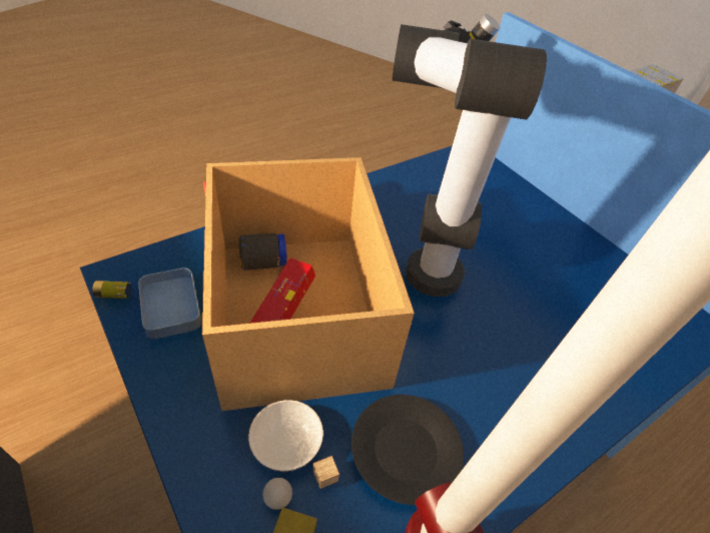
Q: If I'm looking through this camera, how far away is point column 328, row 280? No need to be exact.
A: 41 inches.
Q: If I'm looking through this camera, how far away is the plate seen at column 406, row 447? No need to be exact.
A: 31 inches.
Q: If I'm looking through this camera, how far away is the bowl seen at column 285, row 435? No need to be exact.
A: 31 inches.
Q: If I'm looking through this camera, how far away is the block seen at column 293, row 532? No need to be exact.
A: 26 inches.
Q: If I'm looking through this camera, how far away is point column 331, row 284? No need to be exact.
A: 40 inches.
Q: If I'm looking through this camera, how far away is the tray seen at column 168, row 303? No need to be exact.
A: 38 inches.
